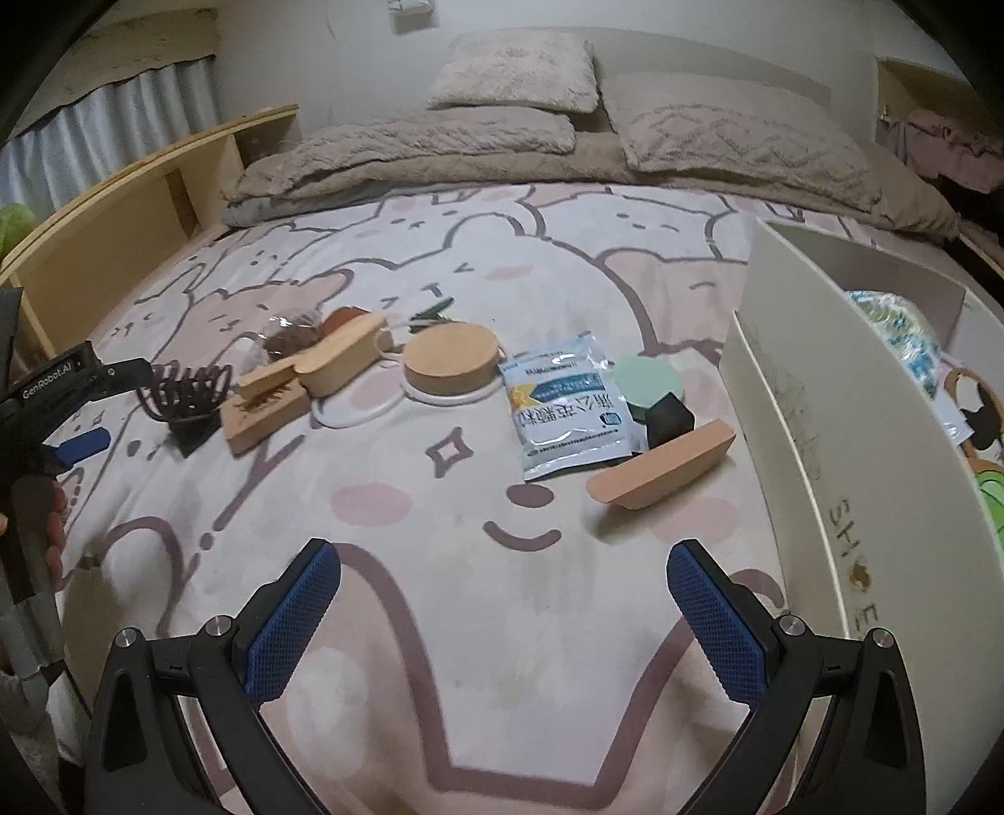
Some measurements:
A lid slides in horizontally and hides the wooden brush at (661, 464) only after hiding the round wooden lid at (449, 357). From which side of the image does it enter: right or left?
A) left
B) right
A
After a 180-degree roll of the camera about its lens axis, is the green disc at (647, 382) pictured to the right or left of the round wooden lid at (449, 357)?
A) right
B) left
B
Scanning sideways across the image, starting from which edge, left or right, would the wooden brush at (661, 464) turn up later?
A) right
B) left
B
